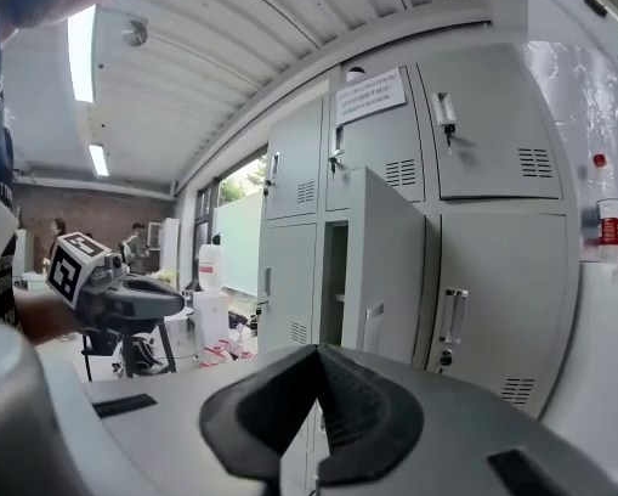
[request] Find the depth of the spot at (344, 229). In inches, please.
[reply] About 19.8 in.
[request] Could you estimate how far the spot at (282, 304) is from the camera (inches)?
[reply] Roughly 24.2 in.
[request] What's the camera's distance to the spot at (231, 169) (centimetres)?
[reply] It's about 265.3 cm away.
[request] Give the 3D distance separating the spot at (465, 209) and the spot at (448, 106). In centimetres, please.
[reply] 24.8 cm
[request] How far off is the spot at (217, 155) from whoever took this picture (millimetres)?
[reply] Approximately 2338 mm.
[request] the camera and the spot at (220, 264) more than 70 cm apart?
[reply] Yes
